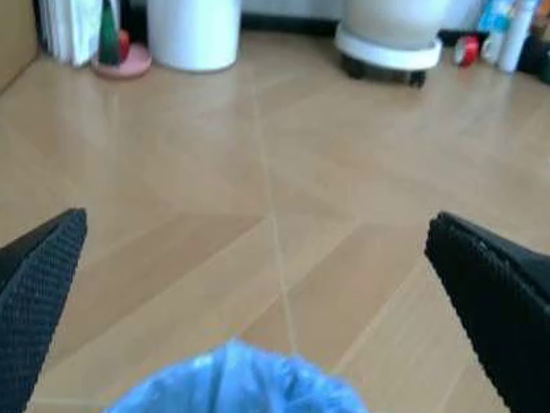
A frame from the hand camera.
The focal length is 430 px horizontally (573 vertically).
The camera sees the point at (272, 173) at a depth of 1080 mm.
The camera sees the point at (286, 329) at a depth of 721 mm.
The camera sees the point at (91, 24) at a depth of 1390 mm.
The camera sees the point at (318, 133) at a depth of 1287 mm.
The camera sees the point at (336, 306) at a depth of 780 mm.
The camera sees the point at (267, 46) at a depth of 1825 mm.
